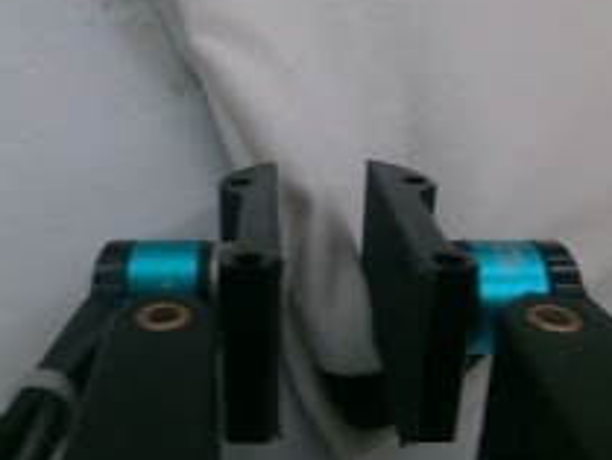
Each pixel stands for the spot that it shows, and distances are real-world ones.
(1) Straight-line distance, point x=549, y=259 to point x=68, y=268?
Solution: 76 mm
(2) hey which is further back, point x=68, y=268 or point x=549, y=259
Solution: Point x=68, y=268
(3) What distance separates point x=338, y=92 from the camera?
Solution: 124 mm
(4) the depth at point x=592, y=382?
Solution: 64 mm
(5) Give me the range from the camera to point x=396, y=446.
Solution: 105 mm
